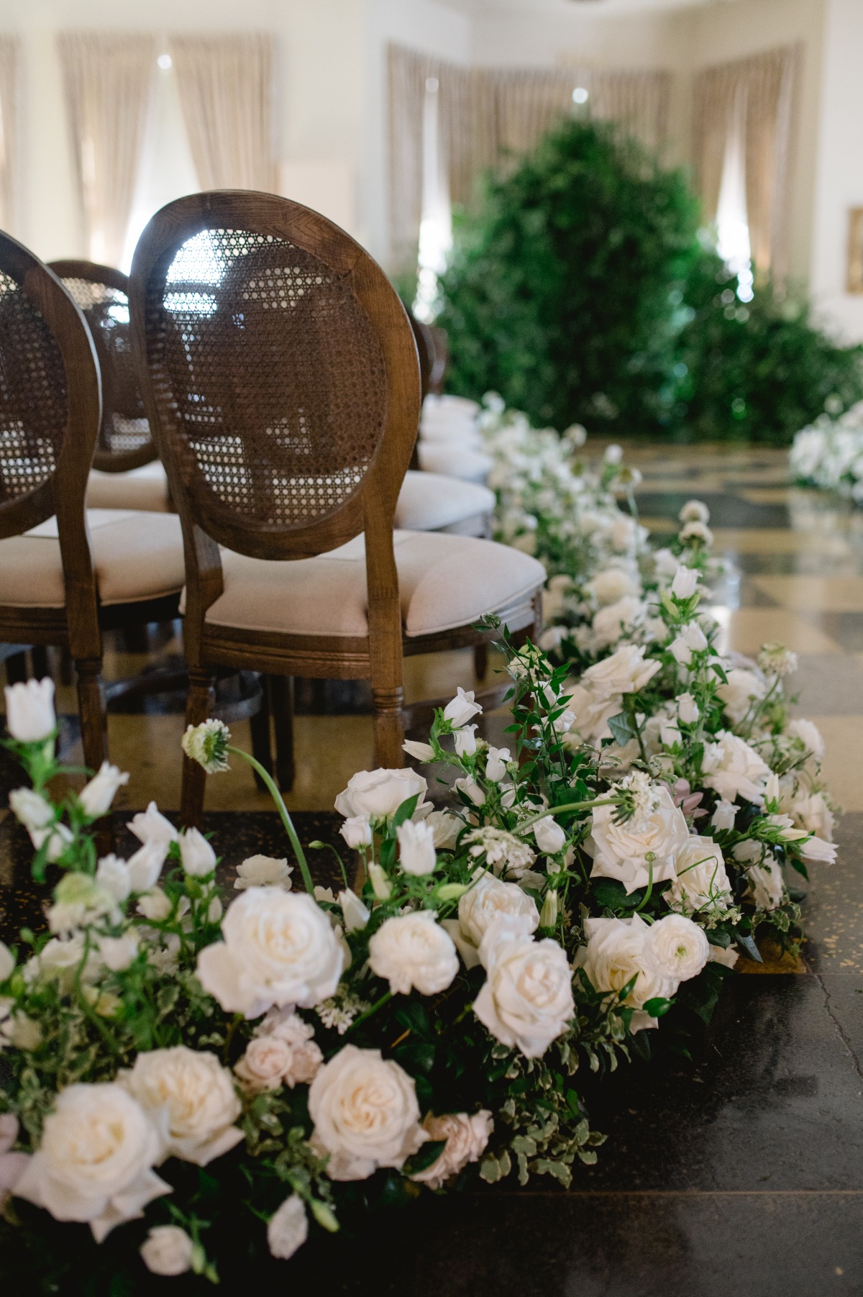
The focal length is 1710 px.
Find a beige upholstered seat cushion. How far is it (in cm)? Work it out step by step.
Location: (342, 594)
Opposite edges: (210, 607), (544, 571)
Size in the image = sqrt((544 - 210)^2 + (607 - 571)^2) = 336 px
Physical size ≈ 47.4 cm
Depth = focal length * physical size / size in the image = 1710 * 47.4 / 336 = 241.2 cm
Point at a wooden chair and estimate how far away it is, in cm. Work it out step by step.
Location: (297, 460)
Opposite edges: (214, 196), (395, 762)
Size in the image = sqrt((395 - 214)^2 + (762 - 196)^2) = 594 px
Physical size ≈ 80.7 cm
Depth = focal length * physical size / size in the image = 1710 * 80.7 / 594 = 232.3 cm
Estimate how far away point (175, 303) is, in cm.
230.7
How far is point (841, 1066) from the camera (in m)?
2.049
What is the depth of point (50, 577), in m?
2.489
